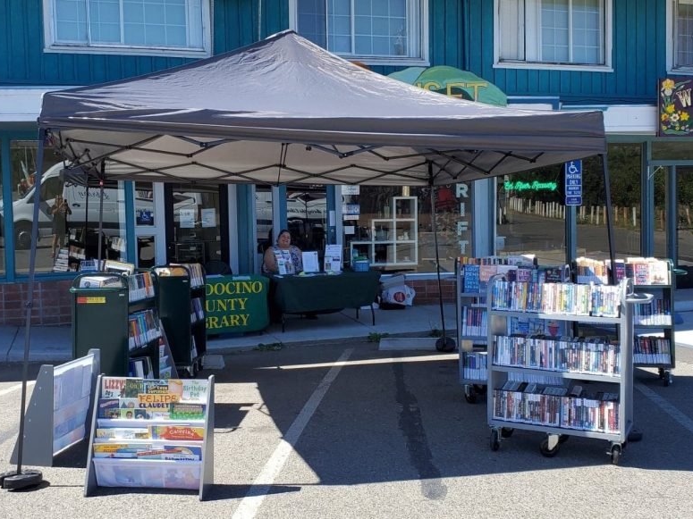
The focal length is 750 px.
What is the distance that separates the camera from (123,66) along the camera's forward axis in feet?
36.8

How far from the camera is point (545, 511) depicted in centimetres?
450

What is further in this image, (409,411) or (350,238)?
(350,238)

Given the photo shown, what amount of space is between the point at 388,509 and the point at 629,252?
10629 millimetres

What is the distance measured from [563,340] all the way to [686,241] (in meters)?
9.72

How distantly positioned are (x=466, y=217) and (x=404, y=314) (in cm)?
232

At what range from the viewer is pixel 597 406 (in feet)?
17.5

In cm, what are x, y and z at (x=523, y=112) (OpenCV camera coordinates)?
(138, -115, 581)

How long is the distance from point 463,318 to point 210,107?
10.2ft

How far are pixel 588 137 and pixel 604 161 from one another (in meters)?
0.23

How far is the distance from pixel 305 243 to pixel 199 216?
1.76 meters

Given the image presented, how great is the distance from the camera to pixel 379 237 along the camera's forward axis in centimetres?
1258

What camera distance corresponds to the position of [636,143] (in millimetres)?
13479

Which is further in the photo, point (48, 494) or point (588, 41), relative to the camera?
point (588, 41)

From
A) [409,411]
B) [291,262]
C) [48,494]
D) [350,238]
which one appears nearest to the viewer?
[48,494]

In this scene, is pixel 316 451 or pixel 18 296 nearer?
pixel 316 451

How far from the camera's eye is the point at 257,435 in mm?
5995

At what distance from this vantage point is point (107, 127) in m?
5.17

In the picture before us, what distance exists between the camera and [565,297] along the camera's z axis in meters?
5.46

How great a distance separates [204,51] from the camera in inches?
456

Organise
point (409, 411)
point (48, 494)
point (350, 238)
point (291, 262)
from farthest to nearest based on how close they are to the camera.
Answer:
point (350, 238)
point (291, 262)
point (409, 411)
point (48, 494)

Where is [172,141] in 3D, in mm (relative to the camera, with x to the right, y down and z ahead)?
(-1758, -1190, 7506)

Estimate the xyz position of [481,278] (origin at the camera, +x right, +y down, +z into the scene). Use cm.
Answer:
(126, 18, 697)
